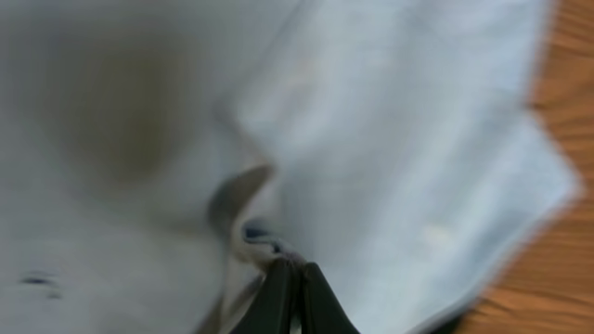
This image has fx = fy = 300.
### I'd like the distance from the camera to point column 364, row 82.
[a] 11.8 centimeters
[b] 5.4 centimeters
[a]

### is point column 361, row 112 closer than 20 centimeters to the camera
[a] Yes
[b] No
[a]

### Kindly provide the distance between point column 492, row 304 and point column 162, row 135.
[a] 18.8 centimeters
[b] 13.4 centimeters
[a]

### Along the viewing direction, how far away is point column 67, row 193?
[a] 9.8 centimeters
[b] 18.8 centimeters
[a]

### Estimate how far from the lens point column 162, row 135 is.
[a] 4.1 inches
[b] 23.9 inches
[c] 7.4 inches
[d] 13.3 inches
[a]

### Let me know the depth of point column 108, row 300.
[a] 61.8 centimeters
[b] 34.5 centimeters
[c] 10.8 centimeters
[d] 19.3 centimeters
[c]

